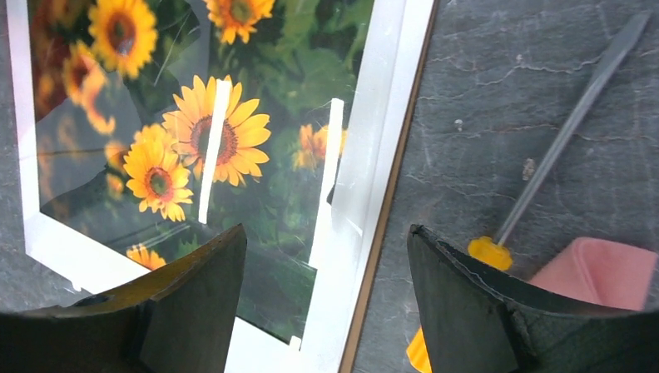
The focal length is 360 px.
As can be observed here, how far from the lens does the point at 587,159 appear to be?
5.23 inches

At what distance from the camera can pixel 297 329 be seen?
205 mm

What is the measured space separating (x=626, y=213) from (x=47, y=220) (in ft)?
1.246

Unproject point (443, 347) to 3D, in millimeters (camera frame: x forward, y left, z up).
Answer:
(101, -33, -46)

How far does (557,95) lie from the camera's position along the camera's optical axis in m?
0.133

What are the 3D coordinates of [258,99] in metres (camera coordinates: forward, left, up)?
(0.187, 0.037, 0.045)

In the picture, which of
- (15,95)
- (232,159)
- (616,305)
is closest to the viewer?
(616,305)

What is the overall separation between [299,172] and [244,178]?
3.5 centimetres

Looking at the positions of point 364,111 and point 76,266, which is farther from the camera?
point 76,266

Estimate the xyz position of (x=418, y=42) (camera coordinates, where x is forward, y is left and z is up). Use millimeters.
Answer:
(149, -37, 60)

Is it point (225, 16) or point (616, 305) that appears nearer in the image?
point (616, 305)

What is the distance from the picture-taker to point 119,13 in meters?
0.217

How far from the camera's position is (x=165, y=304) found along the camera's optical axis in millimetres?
76

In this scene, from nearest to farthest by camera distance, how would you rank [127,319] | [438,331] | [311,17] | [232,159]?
[127,319] → [438,331] → [311,17] → [232,159]

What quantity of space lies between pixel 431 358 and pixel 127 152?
22.1 cm

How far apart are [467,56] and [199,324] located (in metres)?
0.135

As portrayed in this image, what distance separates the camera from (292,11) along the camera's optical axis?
17.0 cm

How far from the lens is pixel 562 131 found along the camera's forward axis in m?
0.131

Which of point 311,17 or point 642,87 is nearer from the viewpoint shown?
point 642,87

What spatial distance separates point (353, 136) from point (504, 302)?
111 millimetres

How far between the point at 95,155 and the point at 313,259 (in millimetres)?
178

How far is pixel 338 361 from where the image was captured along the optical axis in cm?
19.7

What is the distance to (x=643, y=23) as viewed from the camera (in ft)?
0.390
